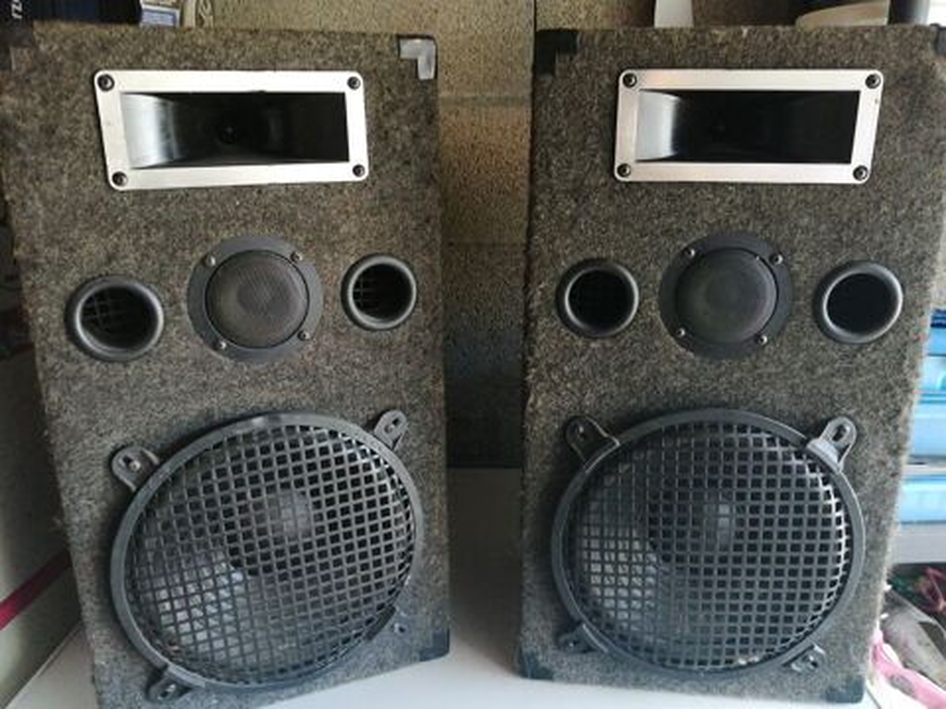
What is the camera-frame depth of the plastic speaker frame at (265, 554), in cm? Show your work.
Opposite edges: (109, 554), (421, 554)
Physical span across the view ≈ 27.8 cm
Span in pixels = 421 - 109 = 312 px
Focal length ≈ 710 px
Distance = focal length * physical span / span in pixels = 710 * 27.8 / 312 = 63.3 cm
